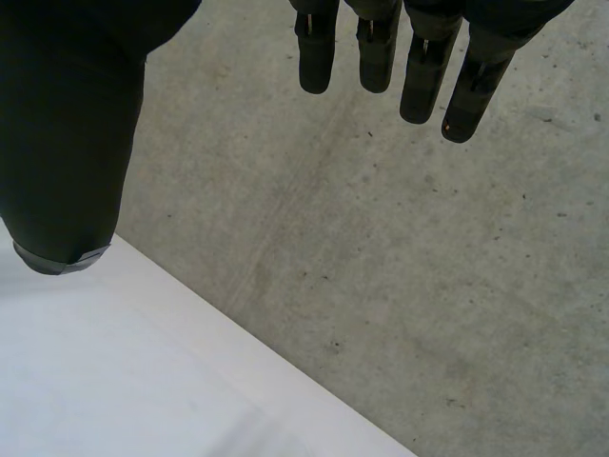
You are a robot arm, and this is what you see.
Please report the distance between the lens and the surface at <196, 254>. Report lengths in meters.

Roughly 0.751 meters from the viewpoint.

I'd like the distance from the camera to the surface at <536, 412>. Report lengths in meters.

It's 0.561 meters away.

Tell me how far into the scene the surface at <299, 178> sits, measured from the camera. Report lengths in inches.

I'd say 27.2 inches.

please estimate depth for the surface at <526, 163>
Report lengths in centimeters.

Somewhere near 58.0 centimeters.

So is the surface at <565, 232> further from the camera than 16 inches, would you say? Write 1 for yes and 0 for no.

1

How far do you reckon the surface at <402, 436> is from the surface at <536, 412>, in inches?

It comes to 8.2 inches.

